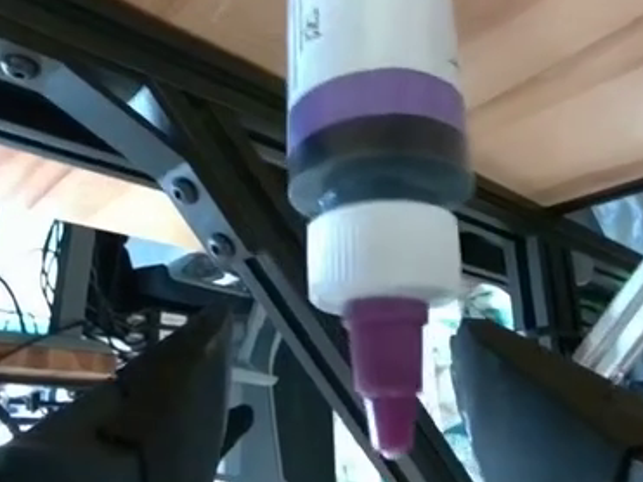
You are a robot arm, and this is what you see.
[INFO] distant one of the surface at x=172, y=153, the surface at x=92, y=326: surface at x=92, y=326
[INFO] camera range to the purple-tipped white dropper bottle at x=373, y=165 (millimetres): 92
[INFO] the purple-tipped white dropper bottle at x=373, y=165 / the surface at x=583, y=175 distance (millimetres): 234
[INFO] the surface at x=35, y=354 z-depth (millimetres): 965
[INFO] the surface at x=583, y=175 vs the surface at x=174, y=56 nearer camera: surface at x=174, y=56
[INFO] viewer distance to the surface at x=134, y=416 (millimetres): 63
